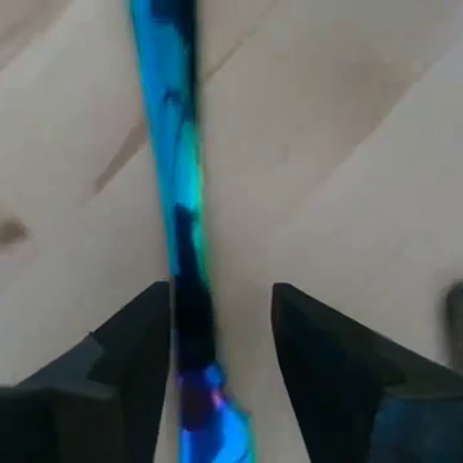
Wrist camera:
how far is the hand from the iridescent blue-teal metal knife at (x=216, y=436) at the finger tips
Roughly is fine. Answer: 0.04m
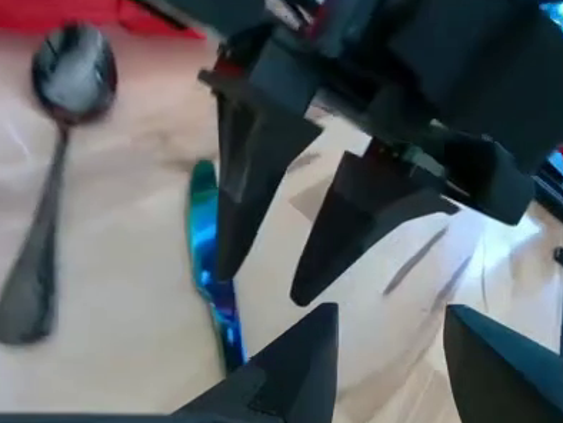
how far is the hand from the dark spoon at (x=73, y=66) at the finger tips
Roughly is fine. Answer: 0.25m
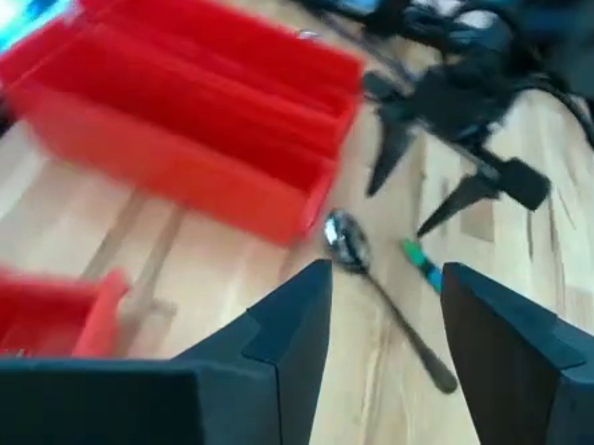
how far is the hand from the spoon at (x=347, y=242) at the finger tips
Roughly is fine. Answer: 0.33m
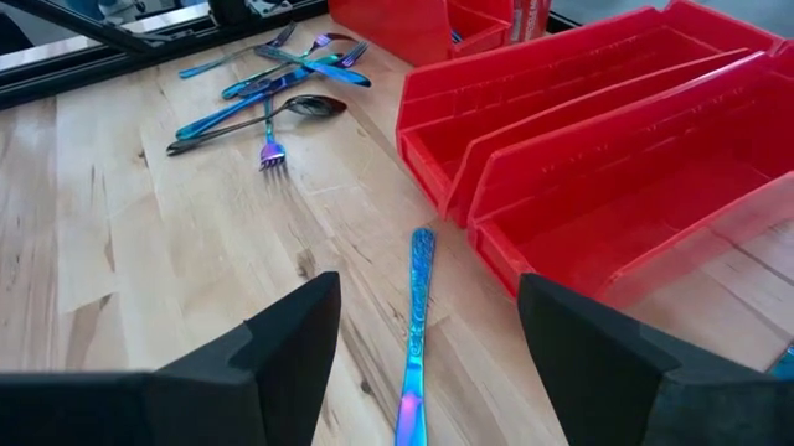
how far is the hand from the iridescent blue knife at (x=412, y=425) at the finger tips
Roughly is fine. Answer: 0.17m
